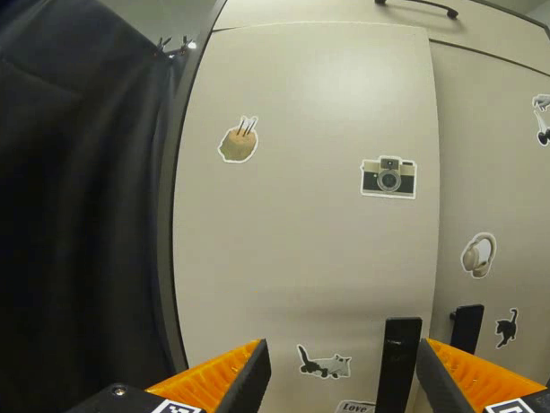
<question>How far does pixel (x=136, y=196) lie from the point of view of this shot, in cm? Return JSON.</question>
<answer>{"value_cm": 75.7}</answer>
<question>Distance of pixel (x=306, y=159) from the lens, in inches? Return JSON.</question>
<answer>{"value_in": 8.9}</answer>
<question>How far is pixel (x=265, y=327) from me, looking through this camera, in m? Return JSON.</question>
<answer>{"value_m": 0.224}</answer>
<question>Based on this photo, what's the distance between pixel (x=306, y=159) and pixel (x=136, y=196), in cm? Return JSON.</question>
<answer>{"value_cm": 68.0}</answer>
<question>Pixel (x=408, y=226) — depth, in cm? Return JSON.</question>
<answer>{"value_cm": 20.7}</answer>
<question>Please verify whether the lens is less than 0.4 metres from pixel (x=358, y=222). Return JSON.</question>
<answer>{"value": true}</answer>
